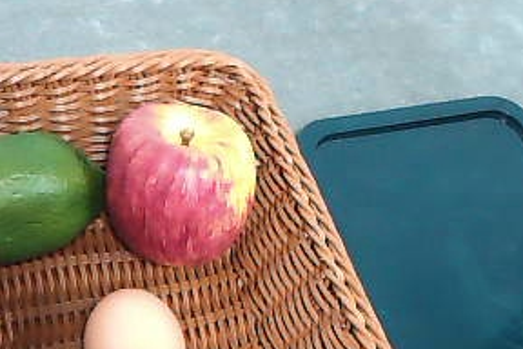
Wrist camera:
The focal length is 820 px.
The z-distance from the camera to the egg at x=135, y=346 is 34.4 cm.
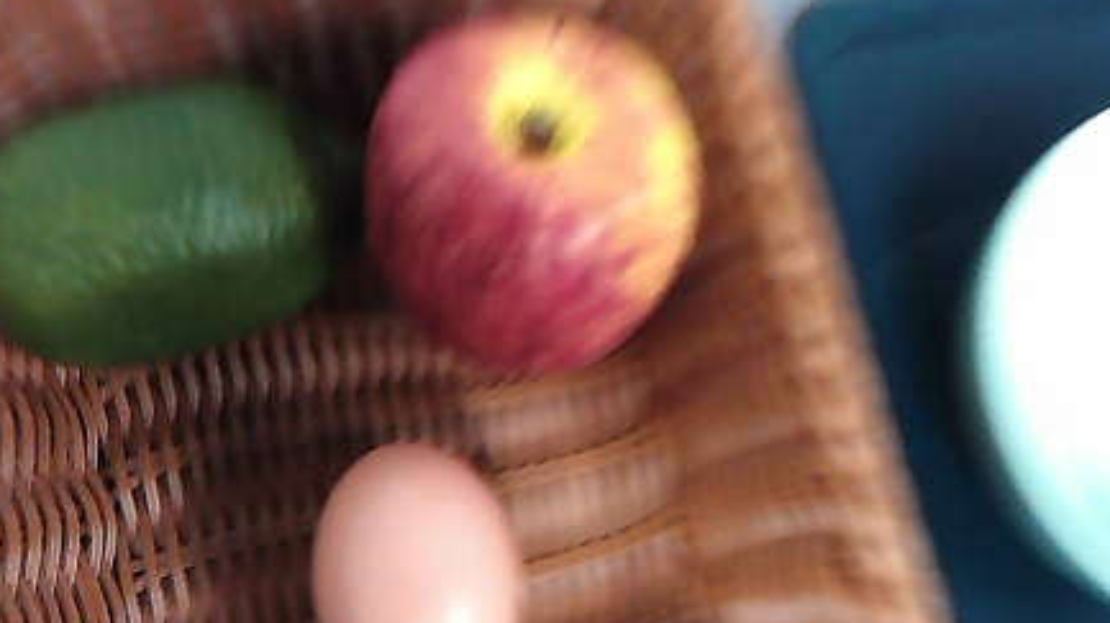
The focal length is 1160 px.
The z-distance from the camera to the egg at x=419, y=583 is 23.6 cm.
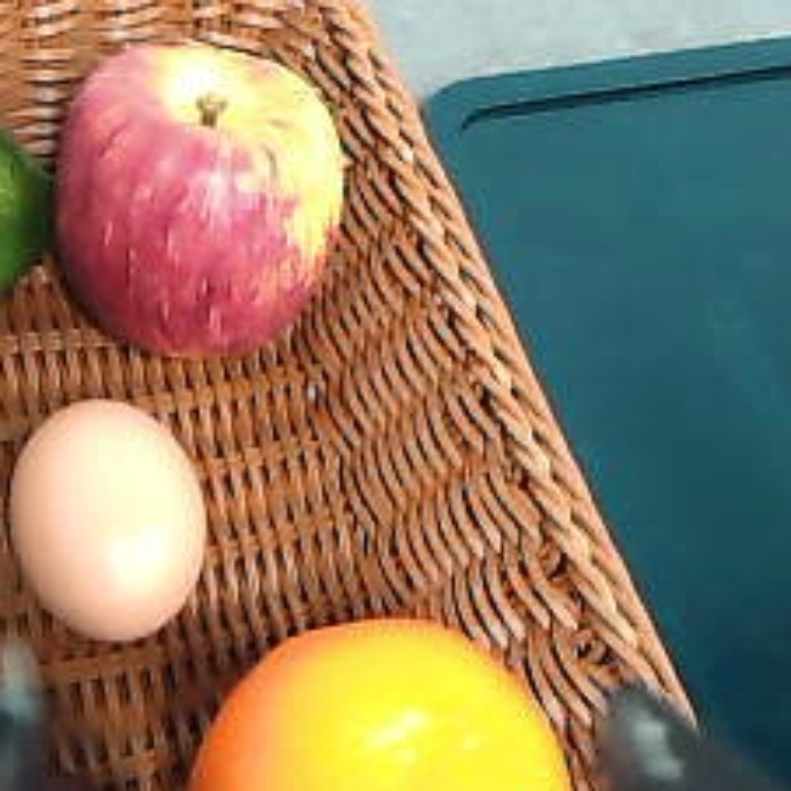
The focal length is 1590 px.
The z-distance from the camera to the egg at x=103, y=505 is 34.6 cm.
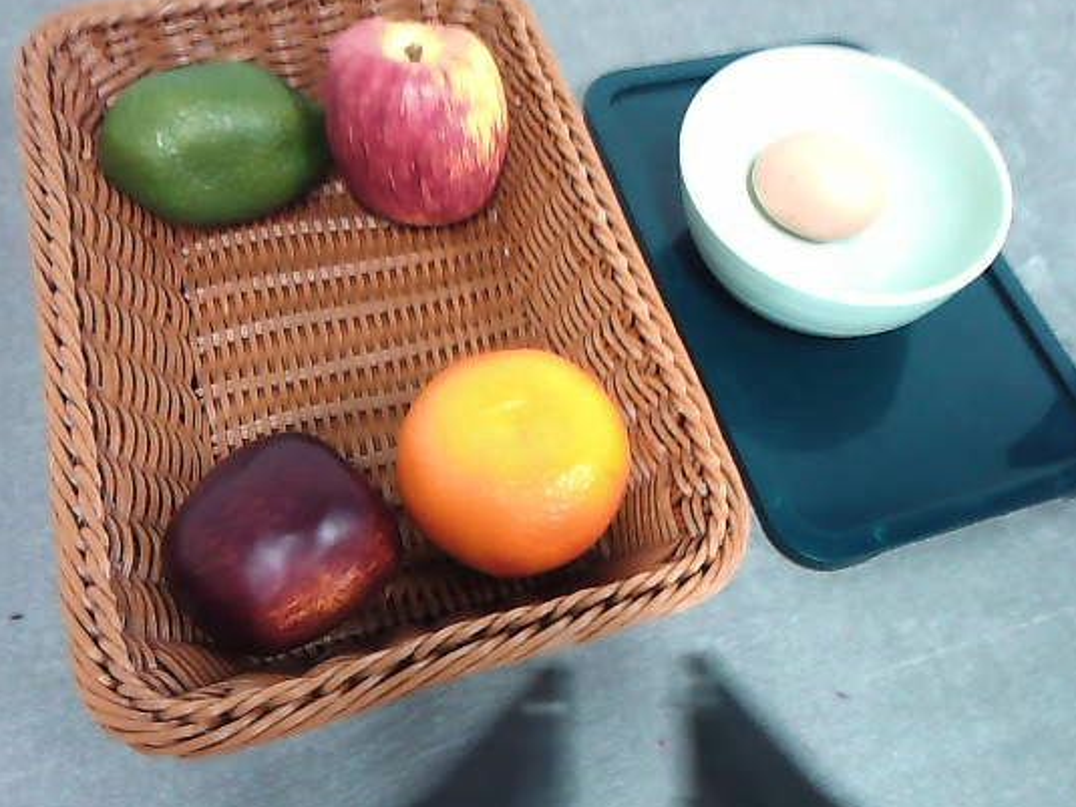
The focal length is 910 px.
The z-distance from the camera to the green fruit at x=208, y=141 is 33.6 cm.
